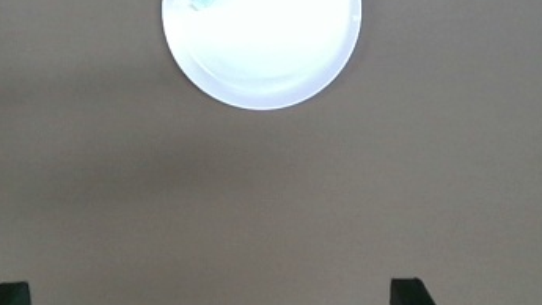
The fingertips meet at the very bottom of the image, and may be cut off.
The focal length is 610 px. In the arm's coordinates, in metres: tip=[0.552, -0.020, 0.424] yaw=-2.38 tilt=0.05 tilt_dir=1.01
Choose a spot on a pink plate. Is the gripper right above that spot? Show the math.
Pink plate: pixel (288, 29)
Where the gripper would land: (259, 75)
Gap right in the picture ≈ 0.028 m
Gap up in the picture ≈ 0.044 m
Picture right, in the arm's axes = (cos(yaw), sin(yaw)) = (cos(-2.38), sin(-2.38)) = (-0.724, -0.690)
Picture up, in the arm's axes = (-sin(yaw), cos(yaw)) = (0.690, -0.724)
Move = gap right * picture right + gap up * picture up = 0.028 * (-0.724, -0.690) + 0.044 * (0.690, -0.724) = (0.010, -0.051) m
New position = tip + move = (0.552, -0.020) + (0.010, -0.051) = (0.562, -0.071) m
Distance to move = sqrt(0.010^2 + (-0.051)^2) = 0.052 m
Lined up (within 0.02 m)? 0.052 >= 0.02, so no
